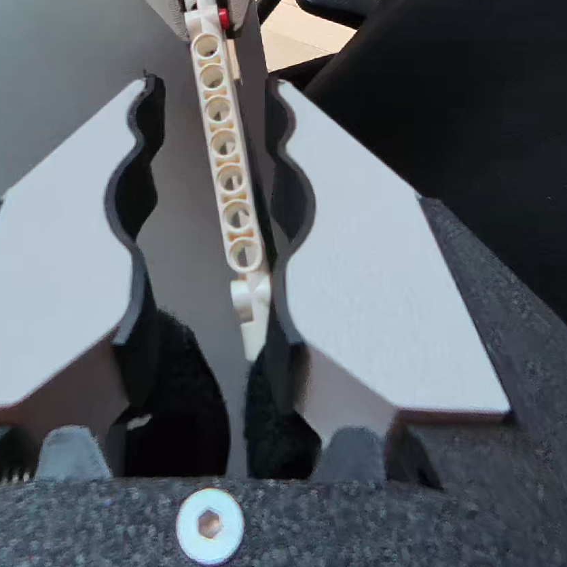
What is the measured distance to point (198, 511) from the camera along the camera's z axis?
0.190ft

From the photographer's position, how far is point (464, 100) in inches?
9.03

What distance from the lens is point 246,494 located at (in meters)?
0.059

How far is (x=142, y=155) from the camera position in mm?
100

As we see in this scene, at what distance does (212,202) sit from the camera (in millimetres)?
230

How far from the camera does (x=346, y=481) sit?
0.061 m

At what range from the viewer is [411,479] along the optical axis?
0.074 m

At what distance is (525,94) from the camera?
210mm
